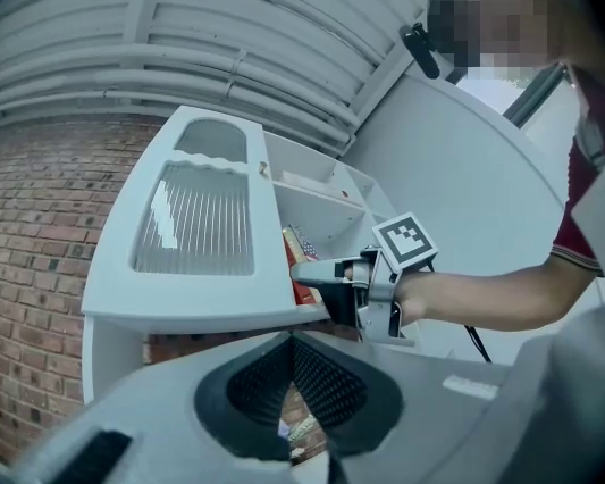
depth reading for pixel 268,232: 31 cm
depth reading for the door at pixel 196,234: 24 cm
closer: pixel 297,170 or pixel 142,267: pixel 142,267
